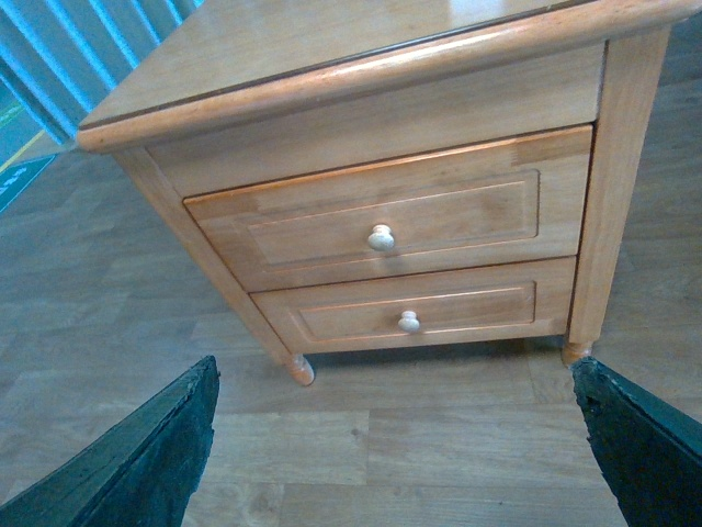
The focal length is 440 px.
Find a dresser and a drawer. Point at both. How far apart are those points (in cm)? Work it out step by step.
Dresser: pixel (386, 175), depth ≈ 38.5 cm
Drawer: pixel (498, 202), depth ≈ 39.6 cm
Offset in the image plane ≈ 10.5 cm
Depth offset = 39.6 - 38.5 = 1.1 cm
Distance = sqrt(offset in the image plane^2 + depth offset^2) = sqrt(10.5^2 + 1.1^2) = 10.6 cm
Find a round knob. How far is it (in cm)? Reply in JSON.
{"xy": [381, 240], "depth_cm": 41.8}
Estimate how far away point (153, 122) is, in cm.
36.0
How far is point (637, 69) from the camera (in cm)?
30.1
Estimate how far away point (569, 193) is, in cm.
38.1
